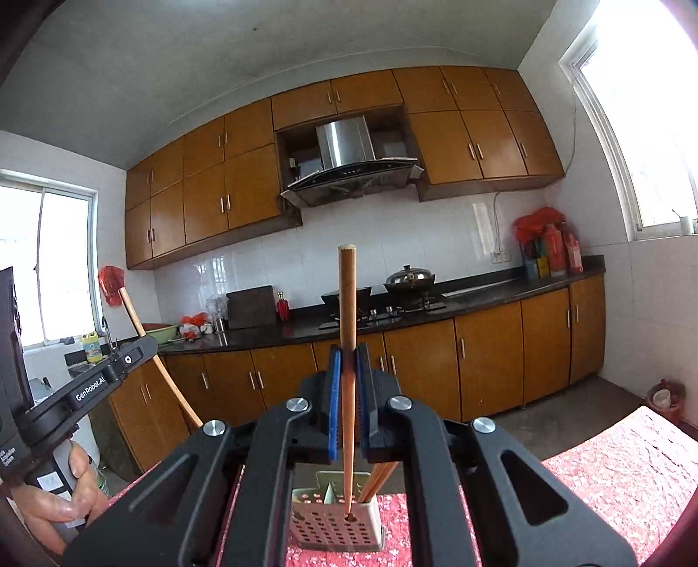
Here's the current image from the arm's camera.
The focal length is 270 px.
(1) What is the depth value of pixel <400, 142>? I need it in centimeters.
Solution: The camera is 186.3 cm from pixel <400, 142>.
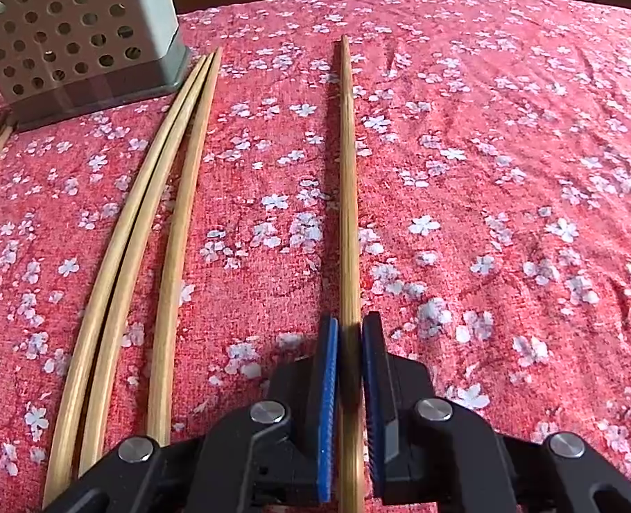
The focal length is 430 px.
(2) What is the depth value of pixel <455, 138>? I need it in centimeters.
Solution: The camera is 18.3 cm from pixel <455, 138>.
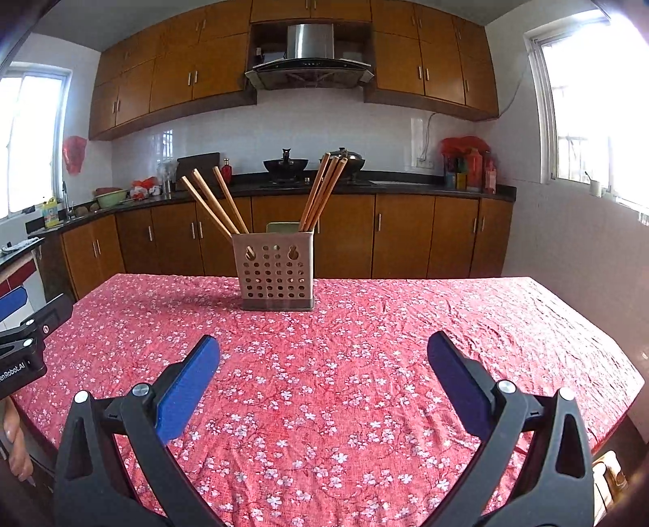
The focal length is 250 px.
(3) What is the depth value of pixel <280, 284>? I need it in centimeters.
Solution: The camera is 41.5 cm from pixel <280, 284>.
